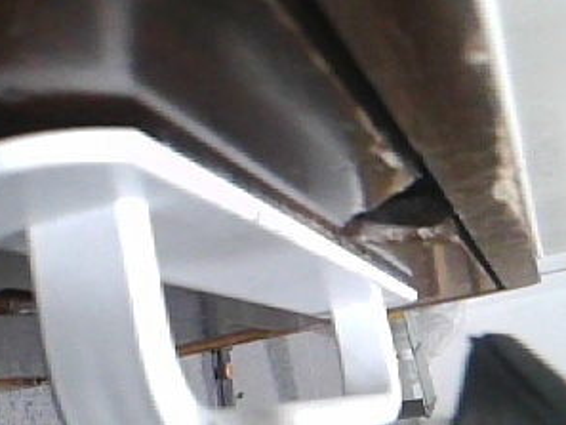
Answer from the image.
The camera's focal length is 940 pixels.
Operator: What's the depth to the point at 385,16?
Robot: 8.8cm
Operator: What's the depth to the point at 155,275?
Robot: 11.5cm
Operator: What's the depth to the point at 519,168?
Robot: 16.4cm
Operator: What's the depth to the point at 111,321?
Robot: 11.0cm
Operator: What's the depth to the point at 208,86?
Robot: 9.5cm
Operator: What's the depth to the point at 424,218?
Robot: 18.3cm
